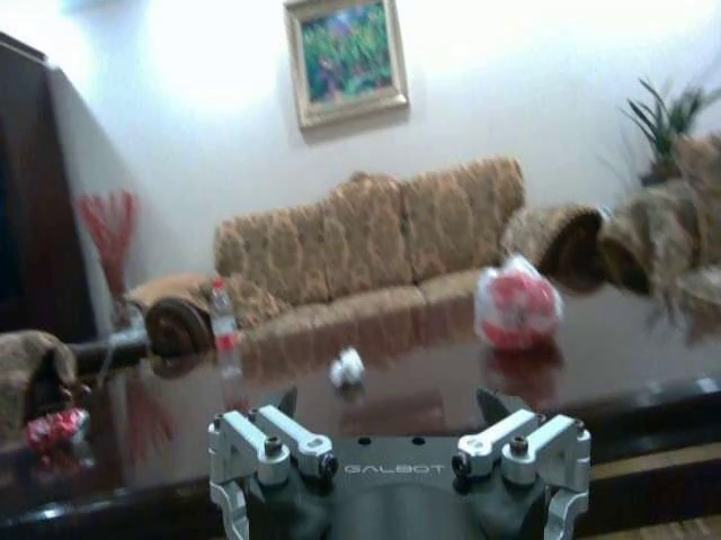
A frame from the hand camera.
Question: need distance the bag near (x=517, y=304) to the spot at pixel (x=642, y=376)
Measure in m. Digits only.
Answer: 0.22

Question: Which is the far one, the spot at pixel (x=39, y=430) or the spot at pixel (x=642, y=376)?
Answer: spot at pixel (x=39, y=430)

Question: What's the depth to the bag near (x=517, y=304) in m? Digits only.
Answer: 0.71

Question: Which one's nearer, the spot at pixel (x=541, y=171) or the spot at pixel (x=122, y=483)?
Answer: spot at pixel (x=122, y=483)

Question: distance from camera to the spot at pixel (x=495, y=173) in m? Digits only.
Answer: 2.19

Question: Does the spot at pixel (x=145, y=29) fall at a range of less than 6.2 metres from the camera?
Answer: yes

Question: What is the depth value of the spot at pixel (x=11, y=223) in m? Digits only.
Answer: 2.34

